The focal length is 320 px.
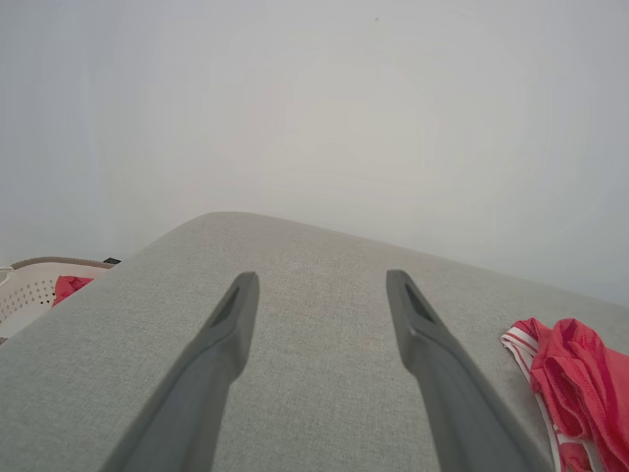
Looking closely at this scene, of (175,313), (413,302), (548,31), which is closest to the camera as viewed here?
(413,302)

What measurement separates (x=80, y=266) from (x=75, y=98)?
1.191ft

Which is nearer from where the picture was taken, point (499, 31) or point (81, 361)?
point (81, 361)

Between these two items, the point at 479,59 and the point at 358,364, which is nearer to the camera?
the point at 358,364

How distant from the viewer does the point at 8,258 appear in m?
0.638

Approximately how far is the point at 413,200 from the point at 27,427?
644mm

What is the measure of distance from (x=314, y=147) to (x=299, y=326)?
0.440 meters

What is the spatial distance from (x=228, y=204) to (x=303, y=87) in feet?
1.036

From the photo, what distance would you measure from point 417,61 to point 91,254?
91.8cm

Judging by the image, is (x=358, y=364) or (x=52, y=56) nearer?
(x=358, y=364)

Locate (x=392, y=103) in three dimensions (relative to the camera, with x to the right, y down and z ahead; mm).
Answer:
(146, -251, 593)

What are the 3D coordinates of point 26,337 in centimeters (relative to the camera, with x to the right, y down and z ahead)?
(-25.2, 8.9, 28.3)

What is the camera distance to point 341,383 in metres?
0.268

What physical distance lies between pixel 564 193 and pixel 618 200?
10.9 centimetres

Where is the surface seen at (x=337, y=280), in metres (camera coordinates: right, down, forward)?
(0.027, 0.053, 0.382)

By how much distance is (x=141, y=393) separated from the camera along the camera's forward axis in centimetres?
24.5

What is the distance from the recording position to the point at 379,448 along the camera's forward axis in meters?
0.230

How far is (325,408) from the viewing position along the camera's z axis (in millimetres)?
250

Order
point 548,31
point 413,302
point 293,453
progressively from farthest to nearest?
1. point 548,31
2. point 293,453
3. point 413,302

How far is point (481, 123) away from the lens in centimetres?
58.0

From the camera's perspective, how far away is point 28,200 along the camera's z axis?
2.123ft

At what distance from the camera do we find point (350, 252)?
445mm

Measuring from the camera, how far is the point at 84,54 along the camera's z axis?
652 mm
